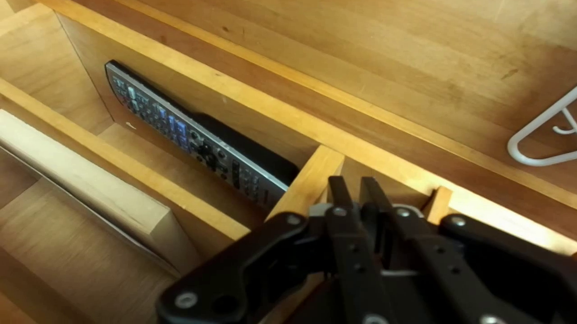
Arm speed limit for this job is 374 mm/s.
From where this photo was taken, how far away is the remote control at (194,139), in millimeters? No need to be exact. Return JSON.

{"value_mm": 262}

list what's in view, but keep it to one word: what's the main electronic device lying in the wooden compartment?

remote

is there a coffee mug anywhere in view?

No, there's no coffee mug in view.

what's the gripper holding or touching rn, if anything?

looks like a wooden divider

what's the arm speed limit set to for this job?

The arm speed limit is 374 mm/s.

